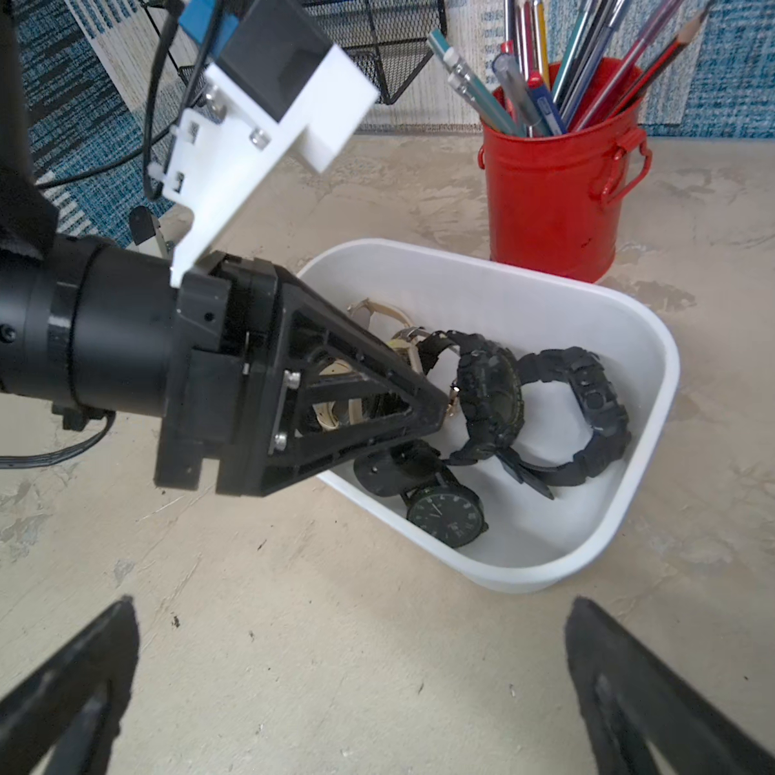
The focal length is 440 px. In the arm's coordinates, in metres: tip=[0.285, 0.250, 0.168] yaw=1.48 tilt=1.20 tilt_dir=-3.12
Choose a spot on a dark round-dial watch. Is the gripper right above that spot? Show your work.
Dark round-dial watch: at (444, 513)
Spot straight below the gripper: (448, 721)
Gap right in the picture ≈ 0.014 m
Gap up in the picture ≈ 0.081 m
Picture right, in the arm's axes = (cos(yaw), sin(yaw)) = (cos(1.48), sin(1.48)) = (0.091, 0.996)
Picture up, in the arm's axes = (-sin(yaw), cos(yaw)) = (-0.996, 0.091)
Move = gap right × picture right + gap up × picture up = 0.014 × (0.091, 0.996) + 0.081 × (-0.996, 0.091) = (-0.079, 0.021) m
Goal = tip + move = (0.285, 0.250) + (-0.079, 0.021) = (0.206, 0.271) m
Length of the move = √((-0.079)² + 0.021²) = 0.082 m
Lined up (within 0.02 m)? 0.082 ≥ 0.02, so no
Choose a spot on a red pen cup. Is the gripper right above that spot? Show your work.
Red pen cup: at (554, 195)
Spot straight below the gripper: (448, 721)
Gap right in the picture ≈ 0.114 m
Gap up in the picture ≈ 0.247 m
Picture right, in the arm's axes = (cos(yaw), sin(yaw)) = (cos(1.48), sin(1.48)) = (0.091, 0.996)
Picture up, in the arm's axes = (-sin(yaw), cos(yaw)) = (-0.996, 0.091)
Move = gap right × picture right + gap up × picture up = 0.114 × (0.091, 0.996) + 0.247 × (-0.996, 0.091) = (-0.236, 0.136) m
Goal = tip + move = (0.285, 0.250) + (-0.236, 0.136) = (0.049, 0.386) m
Length of the move = √((-0.236)² + 0.136²) = 0.272 m
Lined up (within 0.02 m)? 0.272 ≥ 0.02, so no
